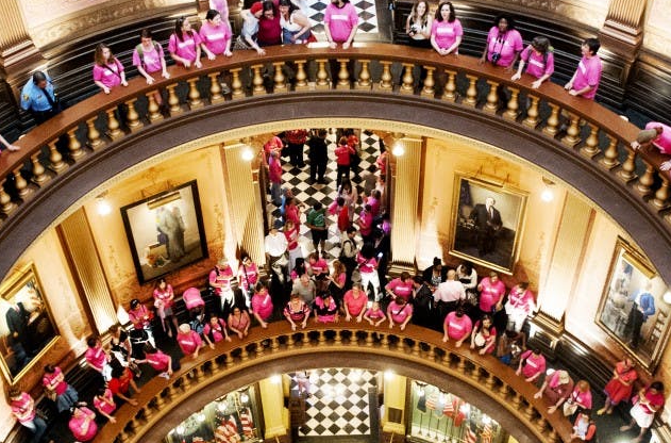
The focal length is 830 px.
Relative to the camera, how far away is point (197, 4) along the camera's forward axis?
1319 centimetres

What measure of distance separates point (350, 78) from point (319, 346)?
16.4 ft

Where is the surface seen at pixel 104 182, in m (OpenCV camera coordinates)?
(-3.03, -0.51, 10.91)

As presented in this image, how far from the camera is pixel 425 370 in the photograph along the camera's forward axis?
1430 cm

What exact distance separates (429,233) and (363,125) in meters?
3.41

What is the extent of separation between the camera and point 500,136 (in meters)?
11.3

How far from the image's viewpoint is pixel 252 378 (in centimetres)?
1444

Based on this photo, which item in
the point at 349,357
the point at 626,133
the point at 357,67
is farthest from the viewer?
the point at 349,357

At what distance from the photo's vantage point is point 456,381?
1410cm

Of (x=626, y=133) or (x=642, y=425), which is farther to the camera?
(x=642, y=425)

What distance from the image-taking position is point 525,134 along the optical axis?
11.1 metres

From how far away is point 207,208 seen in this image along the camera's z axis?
14.4 metres

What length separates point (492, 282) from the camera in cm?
1388

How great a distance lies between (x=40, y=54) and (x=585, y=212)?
8.23m

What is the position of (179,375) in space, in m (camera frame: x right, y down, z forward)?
(-2.57, 2.53, 13.60)

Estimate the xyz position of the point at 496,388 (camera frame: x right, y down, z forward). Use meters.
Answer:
(2.64, 2.74, 13.65)

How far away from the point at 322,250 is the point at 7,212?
6.63 metres

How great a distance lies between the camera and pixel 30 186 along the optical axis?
10.4m

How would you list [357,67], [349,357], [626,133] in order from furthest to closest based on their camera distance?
[349,357]
[357,67]
[626,133]

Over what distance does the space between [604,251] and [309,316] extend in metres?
4.94

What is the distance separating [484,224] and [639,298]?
112 inches

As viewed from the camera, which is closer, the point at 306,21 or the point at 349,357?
the point at 306,21

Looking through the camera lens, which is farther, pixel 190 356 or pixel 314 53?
pixel 190 356
